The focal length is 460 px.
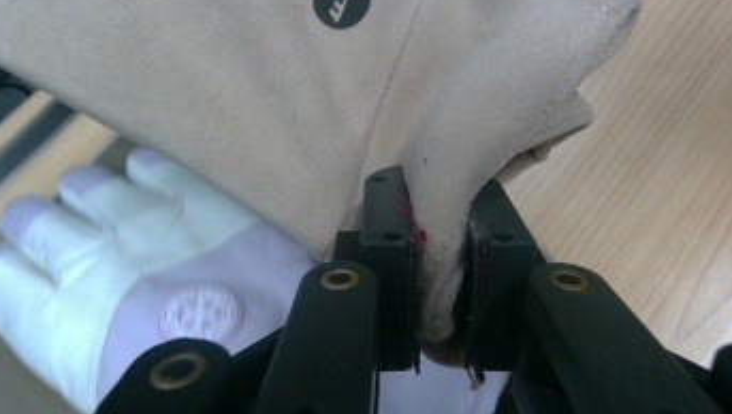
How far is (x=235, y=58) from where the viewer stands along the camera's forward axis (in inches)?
4.36

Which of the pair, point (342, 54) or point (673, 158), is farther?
point (673, 158)

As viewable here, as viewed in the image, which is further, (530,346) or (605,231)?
(605,231)

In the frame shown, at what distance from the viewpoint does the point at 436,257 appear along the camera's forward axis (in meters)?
0.088

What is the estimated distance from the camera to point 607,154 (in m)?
0.237

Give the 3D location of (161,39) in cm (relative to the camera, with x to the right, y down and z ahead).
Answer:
(-4.7, -3.8, 10.6)

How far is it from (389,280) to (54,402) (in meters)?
0.255

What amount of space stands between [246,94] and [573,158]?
0.625 ft

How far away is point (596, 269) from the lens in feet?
0.708

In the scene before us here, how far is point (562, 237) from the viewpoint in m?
0.227

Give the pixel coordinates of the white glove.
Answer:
(135, 289)

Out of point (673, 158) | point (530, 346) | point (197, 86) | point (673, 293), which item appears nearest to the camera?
point (530, 346)

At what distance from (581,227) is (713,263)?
0.188 feet

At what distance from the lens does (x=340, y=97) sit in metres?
0.114

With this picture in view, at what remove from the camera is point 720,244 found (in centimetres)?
20.4

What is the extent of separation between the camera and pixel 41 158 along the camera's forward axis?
36.4 centimetres

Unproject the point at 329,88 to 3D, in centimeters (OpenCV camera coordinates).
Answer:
(-0.9, -2.9, 11.4)

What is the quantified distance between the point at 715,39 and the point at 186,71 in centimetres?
28.0
